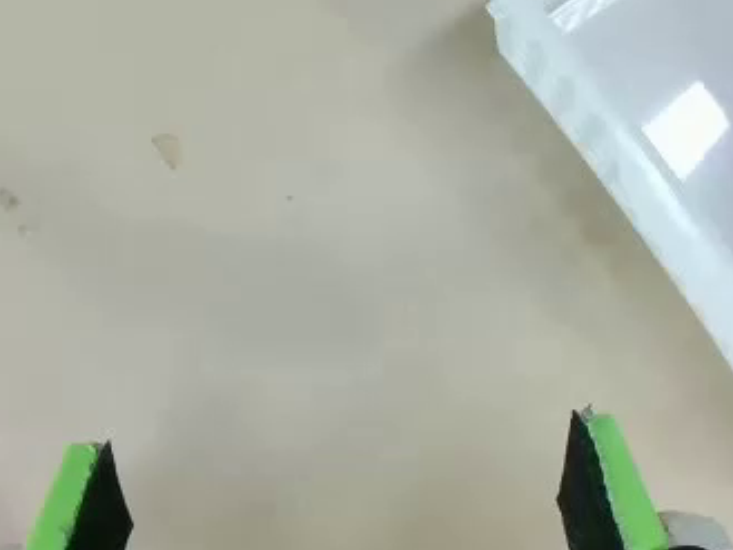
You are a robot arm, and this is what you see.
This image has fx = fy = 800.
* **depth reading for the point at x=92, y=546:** 11.7cm.
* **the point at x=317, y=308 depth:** 24.4cm.
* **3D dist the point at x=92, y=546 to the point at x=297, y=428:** 12.8cm.
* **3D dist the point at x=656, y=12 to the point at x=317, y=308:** 14.4cm.
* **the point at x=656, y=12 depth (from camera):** 23.9cm.
